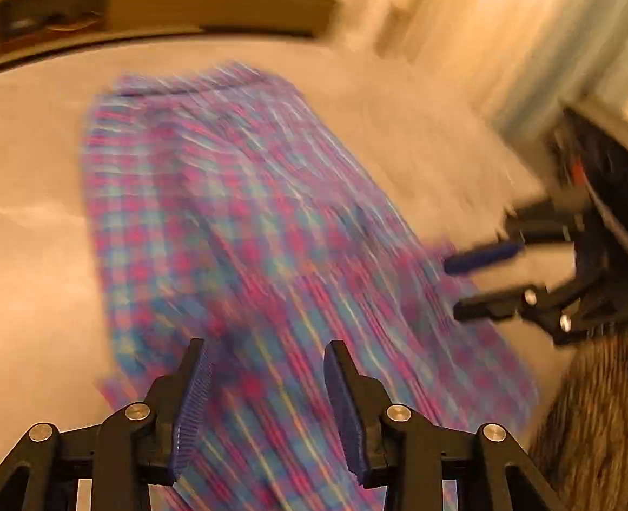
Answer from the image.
What's the camera depth reading for pixel [156, 43]? Roughly is fine. Answer: 31 cm
which is deeper pixel [141, 319] or pixel [411, 142] Answer: pixel [411, 142]
How much depth separates pixel [179, 115] from pixel [452, 162]? Roughly is fine. Answer: 13 cm
Is pixel [224, 316] more distant from the camera than 40 cm? True or false? Answer: false
What distance is pixel [133, 475] from the camera at? Roughly is fine. Answer: 5 cm
Please estimate how far pixel [156, 43] lies from pixel [224, 316]. Roughly is fine. Answer: 35 cm
distance pixel [133, 475] and pixel [179, 115]
Roughly is fine. Answer: 27 cm
